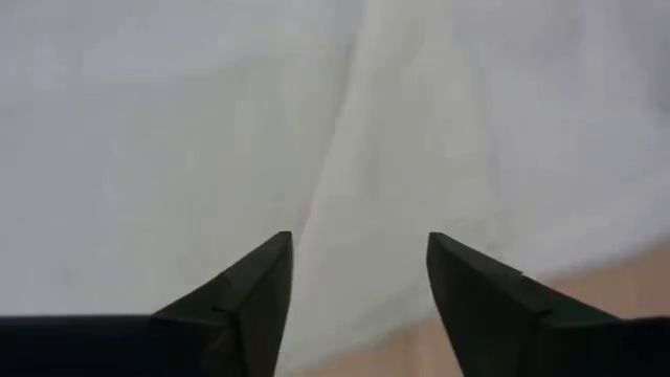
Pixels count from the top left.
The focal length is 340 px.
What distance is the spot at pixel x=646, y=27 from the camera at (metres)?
It's 0.226 m away.
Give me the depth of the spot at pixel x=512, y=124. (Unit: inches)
Approximately 8.7 in.
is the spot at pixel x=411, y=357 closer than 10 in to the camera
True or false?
True
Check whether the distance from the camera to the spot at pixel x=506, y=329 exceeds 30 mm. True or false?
True
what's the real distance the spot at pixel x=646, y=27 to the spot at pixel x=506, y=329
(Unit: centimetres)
Close to 27.2 cm.
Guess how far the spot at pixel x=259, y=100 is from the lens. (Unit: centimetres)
23.5 cm, roughly.
